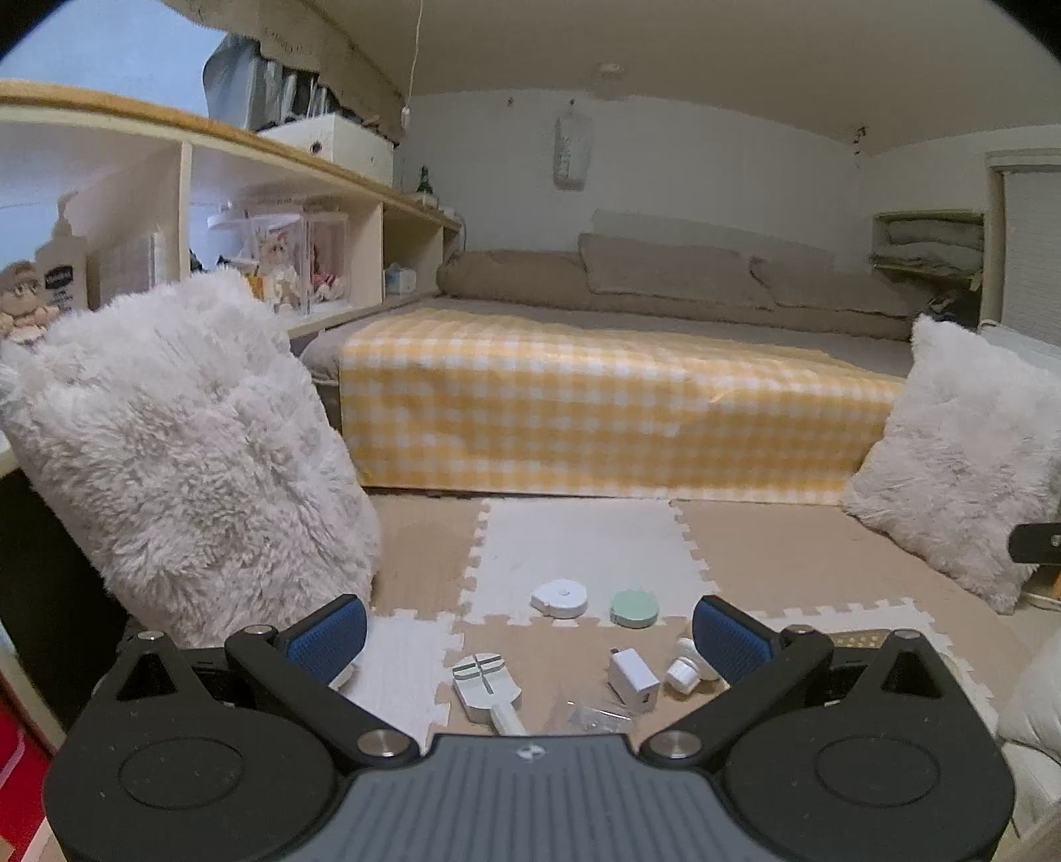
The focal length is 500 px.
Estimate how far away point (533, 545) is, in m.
0.634
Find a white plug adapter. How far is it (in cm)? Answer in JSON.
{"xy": [632, 675], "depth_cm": 38.2}
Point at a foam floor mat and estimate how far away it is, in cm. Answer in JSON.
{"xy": [583, 551], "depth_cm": 62.3}
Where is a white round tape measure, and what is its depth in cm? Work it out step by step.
Location: (560, 597)
Endpoints: (530, 599), (587, 599)
Span in the image = 587 - 530 = 57 px
Real span ≈ 5.9 cm
Distance from the camera = focal length · real span / span in the image = 500 · 5.9 / 57 = 51.8 cm
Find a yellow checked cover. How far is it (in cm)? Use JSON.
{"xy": [596, 412], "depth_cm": 68.8}
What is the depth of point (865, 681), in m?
0.067
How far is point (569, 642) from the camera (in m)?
0.471
